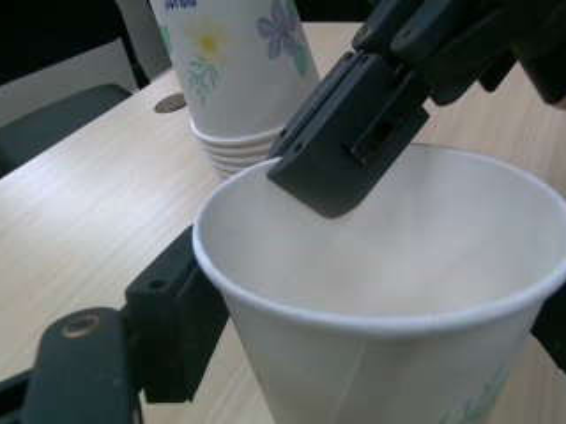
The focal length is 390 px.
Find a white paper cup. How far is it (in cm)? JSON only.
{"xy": [239, 53], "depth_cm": 15.6}
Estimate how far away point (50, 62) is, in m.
0.861
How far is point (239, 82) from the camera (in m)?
0.162
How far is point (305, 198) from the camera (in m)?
0.095
